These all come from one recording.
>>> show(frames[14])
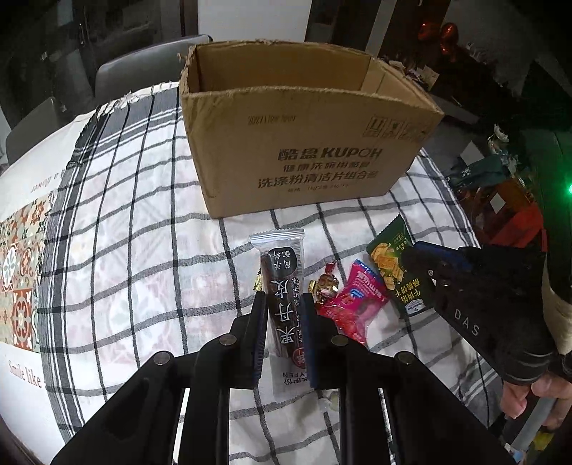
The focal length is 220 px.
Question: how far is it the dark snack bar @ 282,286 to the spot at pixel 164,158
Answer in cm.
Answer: 27.3

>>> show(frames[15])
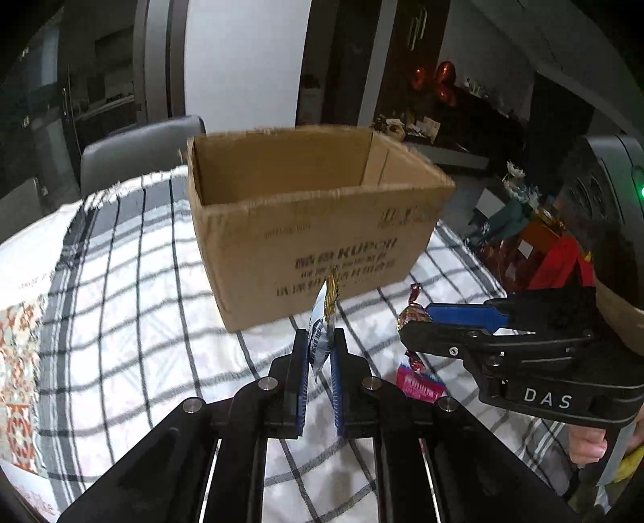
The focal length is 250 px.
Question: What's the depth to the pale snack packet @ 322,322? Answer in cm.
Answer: 11.0

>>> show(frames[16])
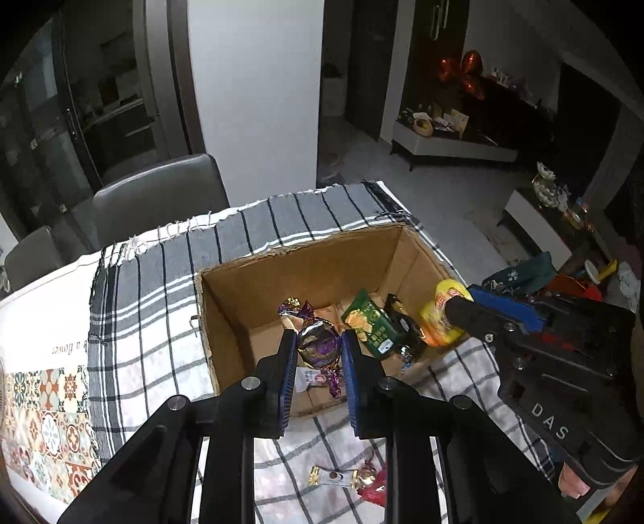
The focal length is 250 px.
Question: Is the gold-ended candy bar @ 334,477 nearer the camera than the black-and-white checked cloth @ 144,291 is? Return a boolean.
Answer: True

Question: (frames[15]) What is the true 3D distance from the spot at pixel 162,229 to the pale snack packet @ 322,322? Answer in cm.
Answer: 34.7

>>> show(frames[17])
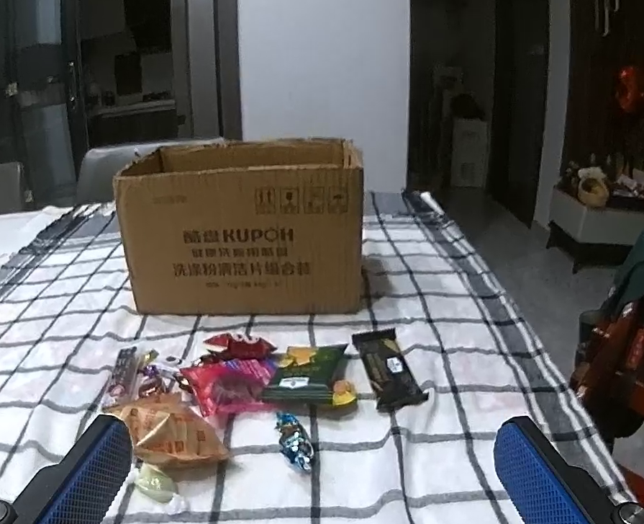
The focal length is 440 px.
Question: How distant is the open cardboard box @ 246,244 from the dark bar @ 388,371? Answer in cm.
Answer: 17.2

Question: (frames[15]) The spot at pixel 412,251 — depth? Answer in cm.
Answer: 26.6

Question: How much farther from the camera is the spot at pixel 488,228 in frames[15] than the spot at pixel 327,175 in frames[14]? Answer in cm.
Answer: 29.1

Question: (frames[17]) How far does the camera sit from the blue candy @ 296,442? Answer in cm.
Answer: 26.4

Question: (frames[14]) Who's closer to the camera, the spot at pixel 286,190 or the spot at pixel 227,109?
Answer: spot at pixel 227,109

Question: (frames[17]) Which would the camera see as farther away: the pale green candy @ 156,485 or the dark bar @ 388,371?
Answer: dark bar

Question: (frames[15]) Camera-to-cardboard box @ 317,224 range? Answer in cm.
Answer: 17.0

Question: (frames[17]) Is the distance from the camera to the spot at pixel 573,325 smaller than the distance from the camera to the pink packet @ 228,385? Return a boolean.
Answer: False

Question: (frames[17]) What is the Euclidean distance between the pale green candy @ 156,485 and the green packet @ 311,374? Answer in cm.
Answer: 13.6

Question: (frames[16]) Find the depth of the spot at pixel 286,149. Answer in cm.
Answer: 120.7

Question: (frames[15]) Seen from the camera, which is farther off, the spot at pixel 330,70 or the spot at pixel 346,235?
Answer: spot at pixel 330,70

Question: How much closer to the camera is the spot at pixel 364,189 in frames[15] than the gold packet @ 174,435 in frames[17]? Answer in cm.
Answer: 8.8

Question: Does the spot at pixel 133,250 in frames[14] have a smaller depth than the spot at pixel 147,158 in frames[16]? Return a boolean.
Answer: True

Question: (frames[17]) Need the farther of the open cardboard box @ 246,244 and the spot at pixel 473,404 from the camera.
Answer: open cardboard box @ 246,244

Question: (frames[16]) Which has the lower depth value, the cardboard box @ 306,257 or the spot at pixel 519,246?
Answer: cardboard box @ 306,257

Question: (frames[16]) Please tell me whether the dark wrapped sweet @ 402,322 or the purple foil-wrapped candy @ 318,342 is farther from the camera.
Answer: dark wrapped sweet

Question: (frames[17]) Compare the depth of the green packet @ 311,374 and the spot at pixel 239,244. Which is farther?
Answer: spot at pixel 239,244

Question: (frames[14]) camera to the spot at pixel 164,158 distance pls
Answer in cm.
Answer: 27.1

